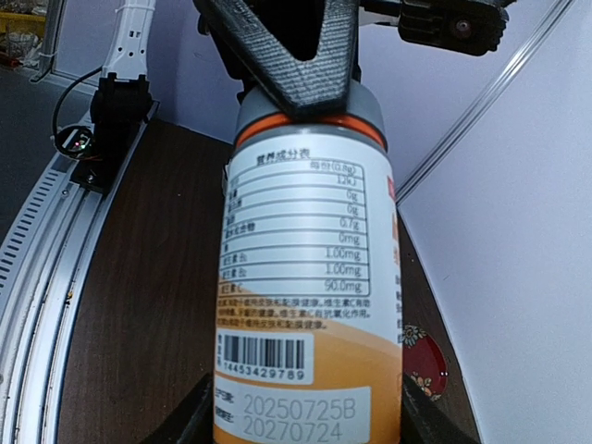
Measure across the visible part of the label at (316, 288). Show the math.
Physical size ≈ 4.7 cm
Edges: (218, 287), (400, 290)
Apparent size = sqrt((400 - 218)^2 + (290 - 287)^2) = 182 px
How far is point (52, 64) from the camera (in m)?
0.484
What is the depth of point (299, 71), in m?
0.077
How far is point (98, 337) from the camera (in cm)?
29.0
